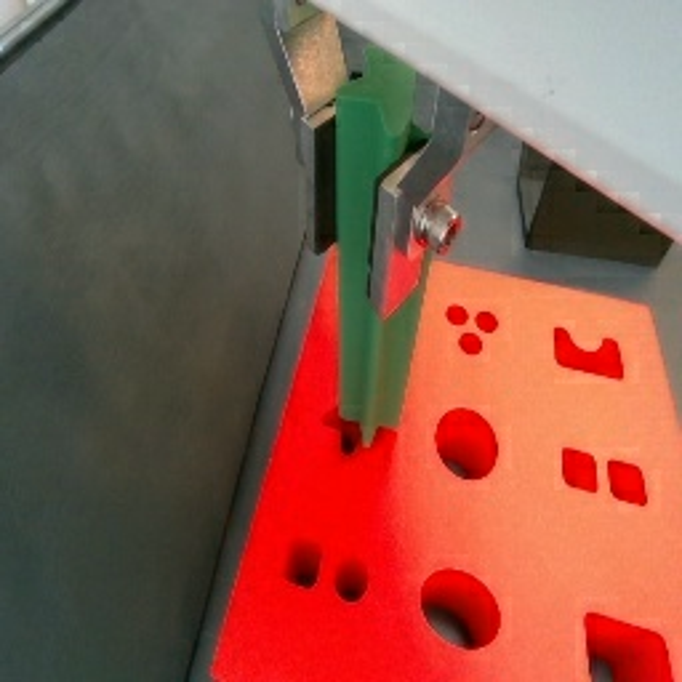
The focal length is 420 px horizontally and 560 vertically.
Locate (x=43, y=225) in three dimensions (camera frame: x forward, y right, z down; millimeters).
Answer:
(226, -158, -49)

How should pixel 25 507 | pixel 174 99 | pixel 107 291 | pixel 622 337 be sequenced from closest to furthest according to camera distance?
1. pixel 25 507
2. pixel 107 291
3. pixel 622 337
4. pixel 174 99

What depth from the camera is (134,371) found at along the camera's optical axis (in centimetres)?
24.5

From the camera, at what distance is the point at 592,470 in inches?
9.21

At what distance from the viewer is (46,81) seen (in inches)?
9.70

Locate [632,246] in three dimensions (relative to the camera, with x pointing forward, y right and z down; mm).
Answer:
(372, 270, -66)

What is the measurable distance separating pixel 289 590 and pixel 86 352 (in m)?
0.14

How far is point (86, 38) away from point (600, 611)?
1.277 ft

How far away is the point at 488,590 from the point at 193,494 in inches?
6.74

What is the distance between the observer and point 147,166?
285 mm

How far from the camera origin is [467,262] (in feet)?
1.26

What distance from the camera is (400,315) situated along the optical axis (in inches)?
6.32

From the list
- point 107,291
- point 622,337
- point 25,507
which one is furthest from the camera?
point 622,337

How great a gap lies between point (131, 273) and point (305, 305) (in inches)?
5.72

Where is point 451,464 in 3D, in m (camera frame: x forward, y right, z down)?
(0.275, 0.078, 0.060)

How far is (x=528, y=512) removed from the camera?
0.22m

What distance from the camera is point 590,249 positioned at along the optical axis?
1.250ft

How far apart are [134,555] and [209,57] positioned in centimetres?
30.0

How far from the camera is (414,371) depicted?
266 mm

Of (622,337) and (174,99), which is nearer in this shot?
(622,337)

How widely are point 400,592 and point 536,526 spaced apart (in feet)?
0.26

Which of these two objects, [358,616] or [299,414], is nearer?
[358,616]

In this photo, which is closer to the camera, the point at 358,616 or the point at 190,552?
the point at 358,616
